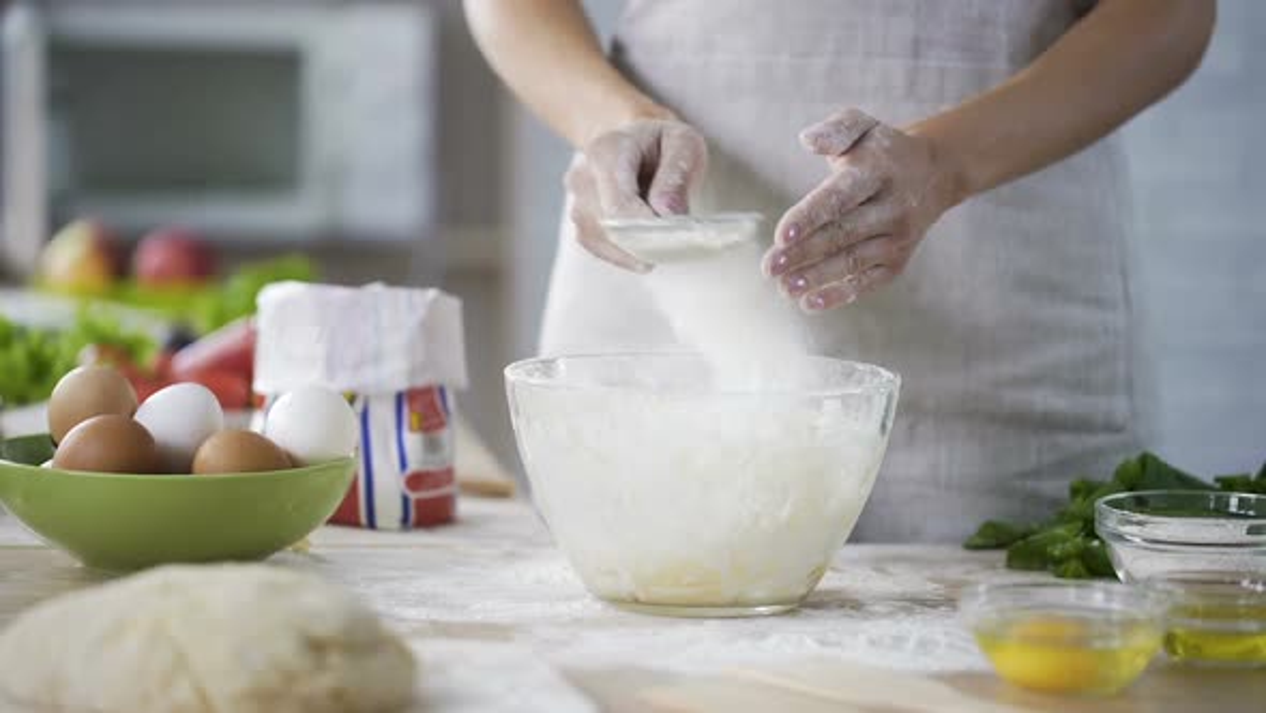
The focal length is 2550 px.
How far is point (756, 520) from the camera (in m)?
1.376
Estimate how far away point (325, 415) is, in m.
1.481
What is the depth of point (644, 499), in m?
1.377
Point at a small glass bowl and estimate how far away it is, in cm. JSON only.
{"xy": [1065, 634], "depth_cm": 123.5}
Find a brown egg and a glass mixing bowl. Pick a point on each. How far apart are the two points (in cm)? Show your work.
Brown egg: at (108, 447), depth ≈ 142.1 cm
Glass mixing bowl: at (700, 471), depth ≈ 136.6 cm
Offset across the image ≈ 32.8 cm
Depth offset = 142.1 - 136.6 = 5.5 cm
Distance = √(offset across the image² + depth offset²) = √(32.8² + 5.5²) = 33.3 cm
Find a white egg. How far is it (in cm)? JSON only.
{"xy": [312, 426], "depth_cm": 147.6}
